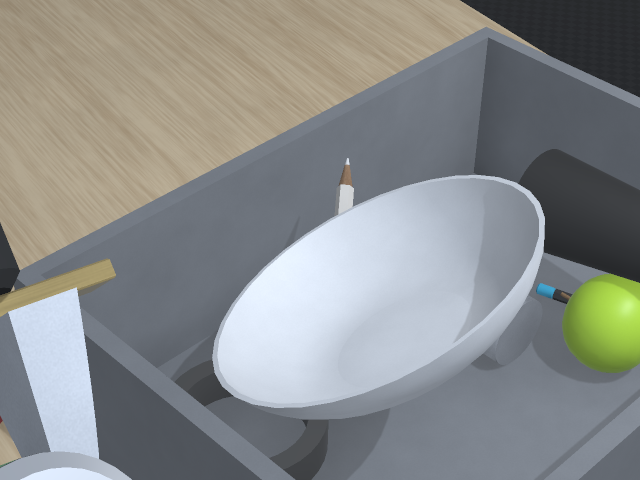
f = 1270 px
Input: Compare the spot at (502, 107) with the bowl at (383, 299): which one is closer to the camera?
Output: The bowl at (383, 299) is closer to the camera.
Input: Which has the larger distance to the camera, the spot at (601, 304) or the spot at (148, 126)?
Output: I'd go with the spot at (148, 126).
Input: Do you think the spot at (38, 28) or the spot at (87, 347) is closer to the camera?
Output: The nearer one is the spot at (87, 347).
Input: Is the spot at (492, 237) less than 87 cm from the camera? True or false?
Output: true
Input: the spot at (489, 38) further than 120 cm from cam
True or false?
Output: false
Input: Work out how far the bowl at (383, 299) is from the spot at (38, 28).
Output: Best guess: 56.0 cm.
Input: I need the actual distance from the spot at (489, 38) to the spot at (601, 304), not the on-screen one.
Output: roughly 22.9 cm
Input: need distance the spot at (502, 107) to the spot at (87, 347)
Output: About 39.3 cm, straight-line.
